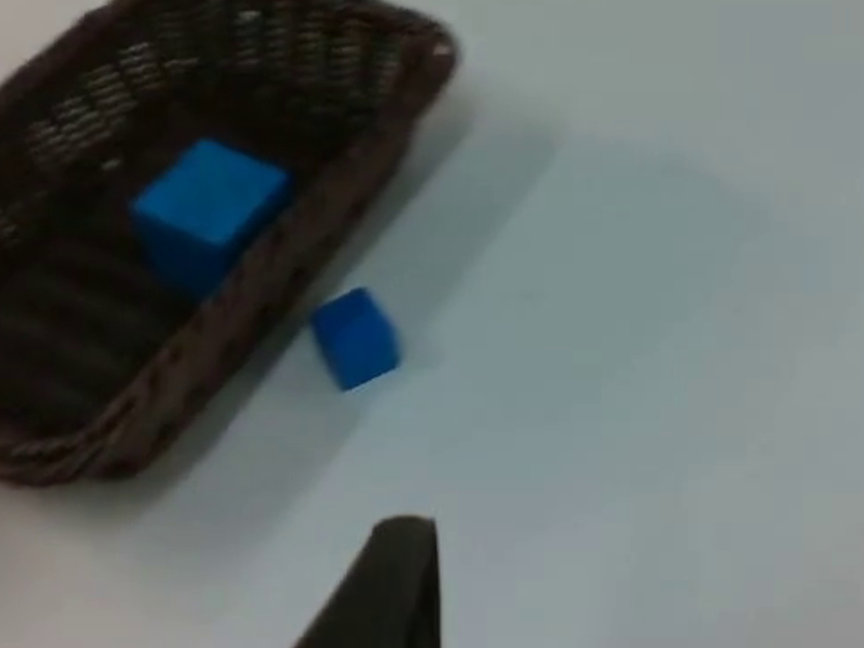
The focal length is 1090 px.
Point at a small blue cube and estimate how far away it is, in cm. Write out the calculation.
Location: (196, 218)
Endpoints: (156, 268), (246, 157)
Apparent size = sqrt((246 - 156)**2 + (268 - 157)**2) = 143 px
True size ~ 6.8 cm
Distance from the camera = focal length * true size / apparent size = 1090 * 6.8 / 143 = 51.8 cm
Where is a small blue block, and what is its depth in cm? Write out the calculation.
Location: (356, 340)
Endpoints: (336, 298), (375, 375)
Apparent size = sqrt((375 - 336)**2 + (375 - 298)**2) = 86 px
True size ~ 3.9 cm
Distance from the camera = focal length * true size / apparent size = 1090 * 3.9 / 86 = 49.4 cm
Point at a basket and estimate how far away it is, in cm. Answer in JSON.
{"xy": [61, 363], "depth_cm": 50.4}
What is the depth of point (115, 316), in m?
0.520
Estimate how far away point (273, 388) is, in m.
0.496
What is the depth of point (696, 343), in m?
0.494
